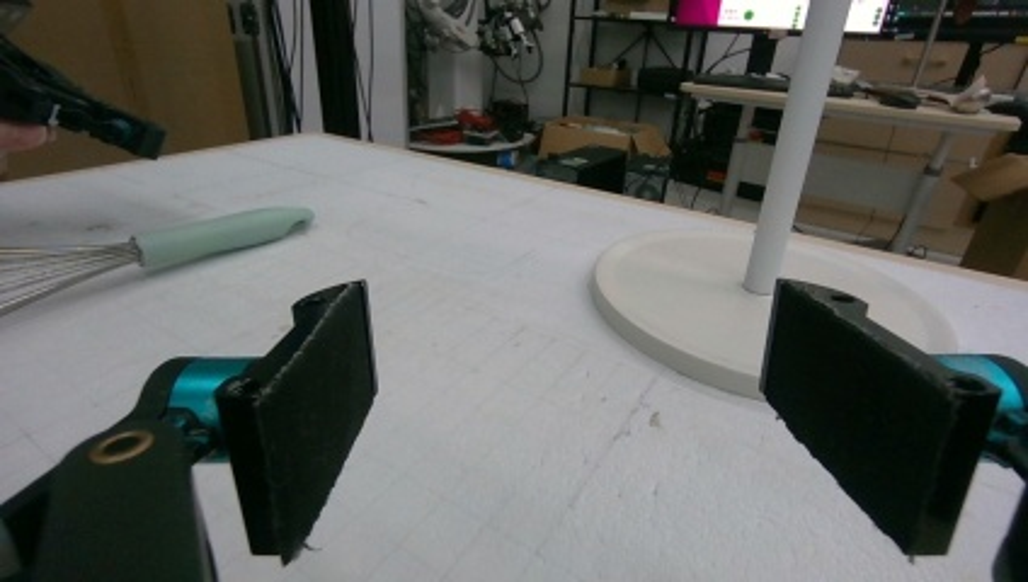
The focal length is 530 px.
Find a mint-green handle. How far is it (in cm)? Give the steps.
Pixel: (175, 246)
Edges: (142, 253), (312, 211)
Span in pixels = sqrt((312 - 142)^2 + (253 - 211)^2) = 175 px
Physical span ≈ 12.1 cm
Distance from the camera = focal length * physical span / span in pixels = 530 * 12.1 / 175 = 36.6 cm
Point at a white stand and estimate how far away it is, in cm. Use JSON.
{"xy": [675, 304], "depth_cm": 30.9}
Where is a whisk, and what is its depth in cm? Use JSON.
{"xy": [76, 260], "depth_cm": 32.6}
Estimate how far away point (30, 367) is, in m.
0.251
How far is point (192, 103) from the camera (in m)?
1.477
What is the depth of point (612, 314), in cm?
30.3
